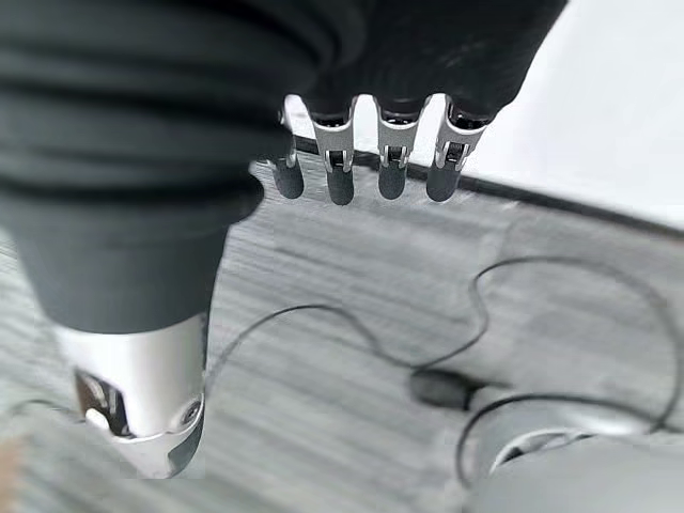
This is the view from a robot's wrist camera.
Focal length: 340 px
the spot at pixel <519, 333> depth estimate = 58.3 centimetres
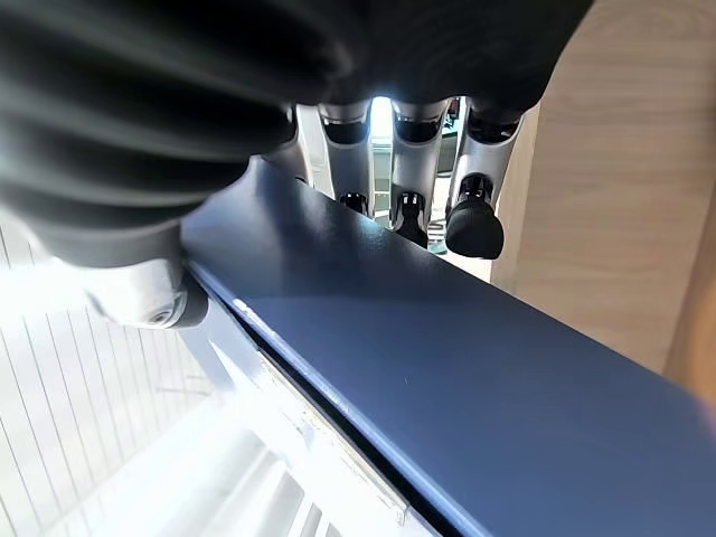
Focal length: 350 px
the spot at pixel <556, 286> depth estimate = 61.3 centimetres
